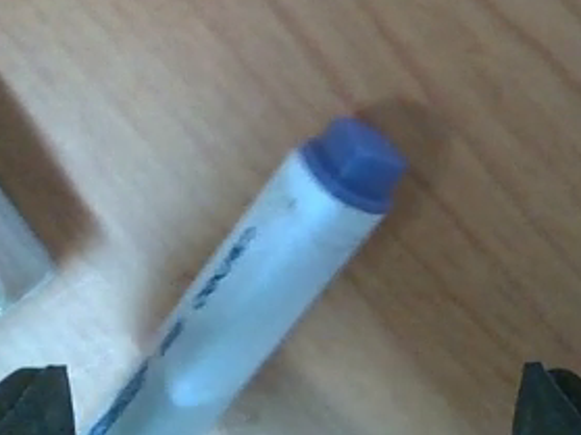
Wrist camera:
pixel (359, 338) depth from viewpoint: 0.11 metres
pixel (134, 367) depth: 0.11 metres
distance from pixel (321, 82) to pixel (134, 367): 0.05 metres
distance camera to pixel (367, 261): 0.10 metres
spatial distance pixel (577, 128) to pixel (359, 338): 0.04 metres
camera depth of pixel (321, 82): 0.10 metres
